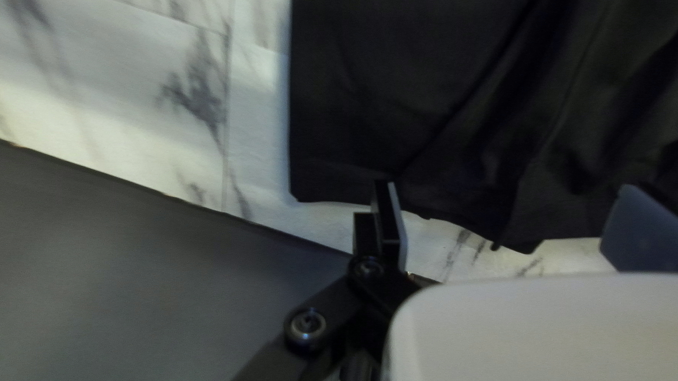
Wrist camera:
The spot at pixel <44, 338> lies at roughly 0.266 m from the camera.
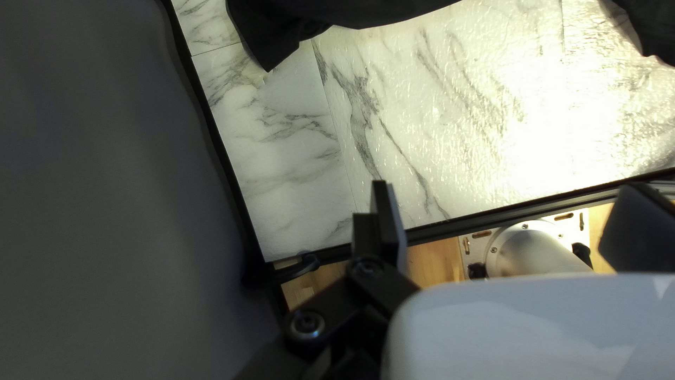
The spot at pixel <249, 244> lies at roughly 0.582 m from the camera.
